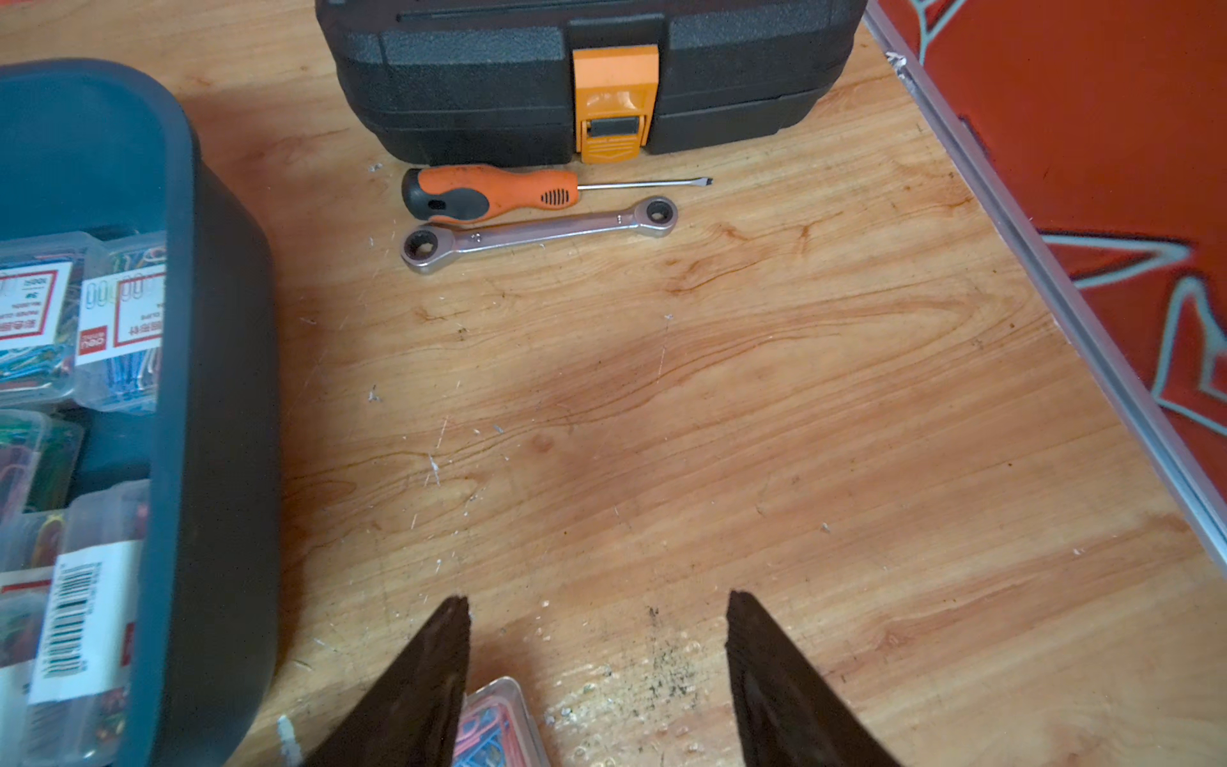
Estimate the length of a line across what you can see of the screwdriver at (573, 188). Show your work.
Real size ≈ 15.8 cm
Edge pixels: (403, 196), (711, 182)
Apparent size = sqrt((711 - 403)^2 + (196 - 182)^2) = 308 px
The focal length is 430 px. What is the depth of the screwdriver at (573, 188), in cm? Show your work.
Depth = focal length * real size / apparent size = 430 * 15.8 / 308 = 22.1 cm
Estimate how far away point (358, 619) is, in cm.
17.0
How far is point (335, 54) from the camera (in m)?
0.179
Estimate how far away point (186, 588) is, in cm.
11.1
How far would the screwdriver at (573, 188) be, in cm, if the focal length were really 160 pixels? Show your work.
Depth = focal length * real size / apparent size = 160 * 15.8 / 308 = 8.2 cm
